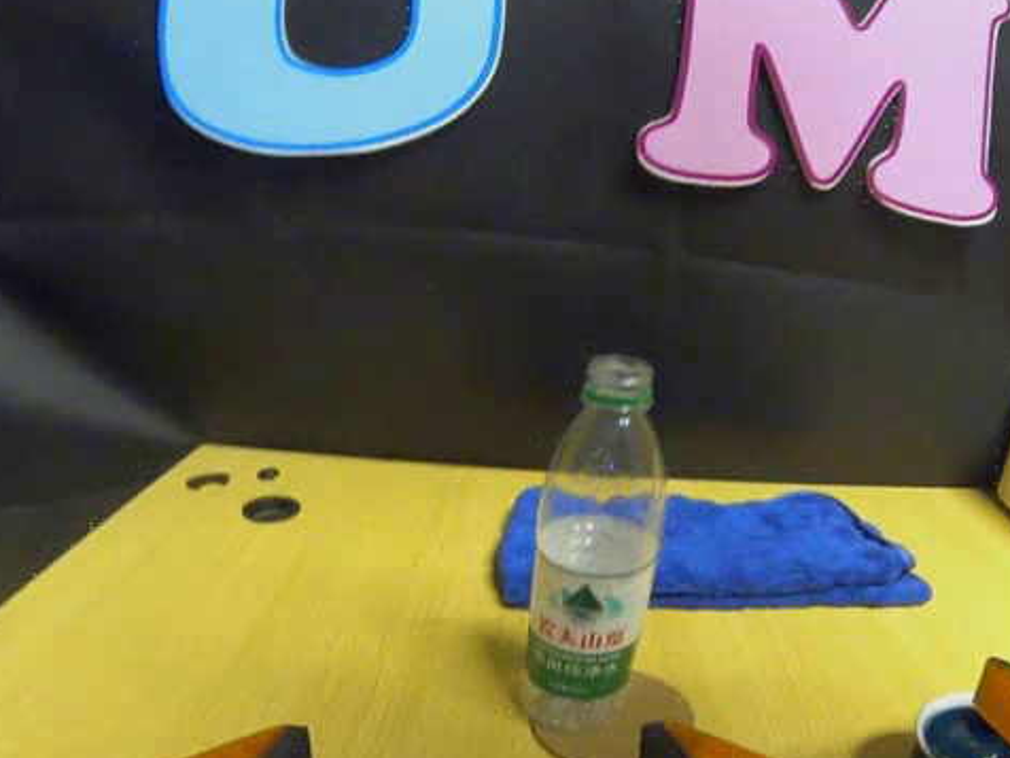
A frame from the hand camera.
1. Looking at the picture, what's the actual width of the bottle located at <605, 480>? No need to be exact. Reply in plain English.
Something like 6cm.
